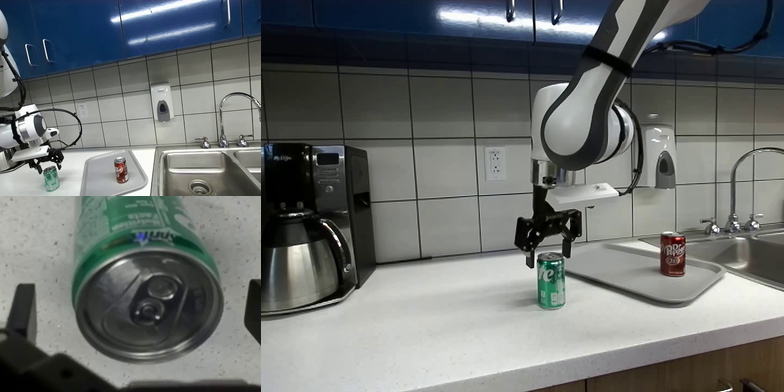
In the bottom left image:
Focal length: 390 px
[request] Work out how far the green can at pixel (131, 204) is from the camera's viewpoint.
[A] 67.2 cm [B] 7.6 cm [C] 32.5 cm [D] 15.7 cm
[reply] D
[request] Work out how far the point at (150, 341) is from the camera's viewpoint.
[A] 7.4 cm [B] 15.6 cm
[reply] B
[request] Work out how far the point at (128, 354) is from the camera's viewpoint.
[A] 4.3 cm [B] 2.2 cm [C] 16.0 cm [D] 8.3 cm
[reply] C
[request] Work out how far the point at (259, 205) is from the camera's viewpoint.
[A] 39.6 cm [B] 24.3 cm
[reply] B
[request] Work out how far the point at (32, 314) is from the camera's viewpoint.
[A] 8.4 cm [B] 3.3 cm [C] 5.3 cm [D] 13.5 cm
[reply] D
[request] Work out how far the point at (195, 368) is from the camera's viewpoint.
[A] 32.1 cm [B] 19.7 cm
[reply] A
